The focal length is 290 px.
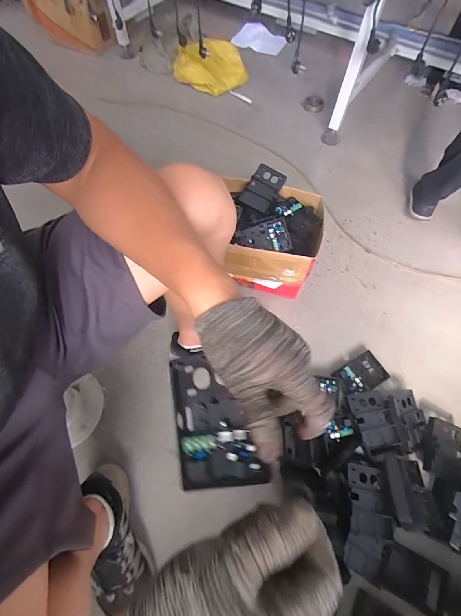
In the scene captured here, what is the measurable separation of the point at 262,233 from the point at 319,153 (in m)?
0.585

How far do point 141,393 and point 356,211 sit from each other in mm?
920

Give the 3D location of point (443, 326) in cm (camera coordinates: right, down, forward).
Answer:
(62.0, 5.3, 84.5)

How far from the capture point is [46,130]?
257mm

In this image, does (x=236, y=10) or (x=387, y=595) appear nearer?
(x=387, y=595)

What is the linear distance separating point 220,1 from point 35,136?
5.854 feet

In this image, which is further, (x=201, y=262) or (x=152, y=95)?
(x=152, y=95)

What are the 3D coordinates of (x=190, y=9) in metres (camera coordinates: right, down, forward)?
(-0.157, -1.162, 1.128)

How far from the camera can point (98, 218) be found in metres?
0.313

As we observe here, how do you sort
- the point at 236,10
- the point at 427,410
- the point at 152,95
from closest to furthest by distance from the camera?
the point at 427,410
the point at 236,10
the point at 152,95

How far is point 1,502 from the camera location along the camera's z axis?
13.29 inches

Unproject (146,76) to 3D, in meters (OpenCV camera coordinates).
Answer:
(-0.425, -1.174, 1.469)

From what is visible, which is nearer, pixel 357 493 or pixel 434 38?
pixel 357 493

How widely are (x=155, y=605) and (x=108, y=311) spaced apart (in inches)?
13.53

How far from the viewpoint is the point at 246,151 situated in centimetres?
129.2

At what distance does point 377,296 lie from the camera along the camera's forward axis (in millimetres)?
878

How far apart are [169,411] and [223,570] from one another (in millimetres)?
577

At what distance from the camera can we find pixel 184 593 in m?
0.171

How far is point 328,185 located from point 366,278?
0.429m

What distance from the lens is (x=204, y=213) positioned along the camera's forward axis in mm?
374

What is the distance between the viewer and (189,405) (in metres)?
0.305

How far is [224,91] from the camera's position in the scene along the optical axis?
1.369 m

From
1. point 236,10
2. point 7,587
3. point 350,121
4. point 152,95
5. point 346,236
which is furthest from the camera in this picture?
point 152,95
